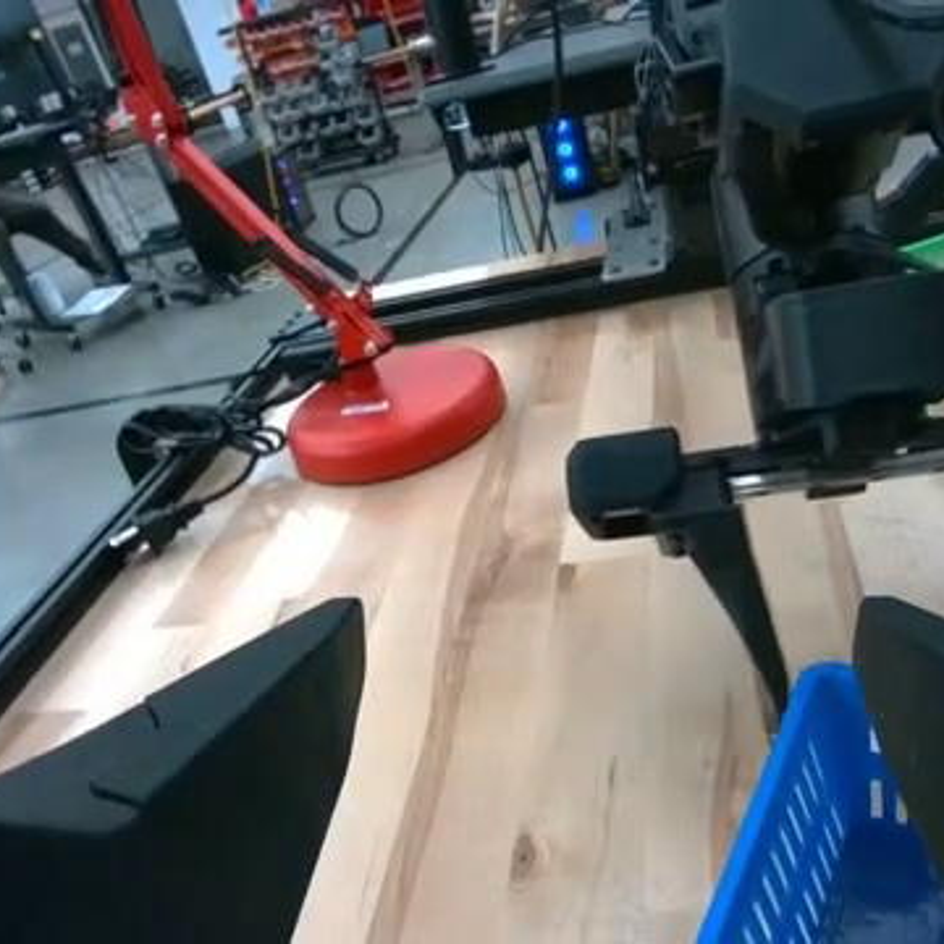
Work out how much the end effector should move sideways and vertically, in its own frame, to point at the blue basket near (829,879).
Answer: Shift 72 millimetres right and 131 millimetres down.
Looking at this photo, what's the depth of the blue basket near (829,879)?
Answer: It's 236 millimetres away.
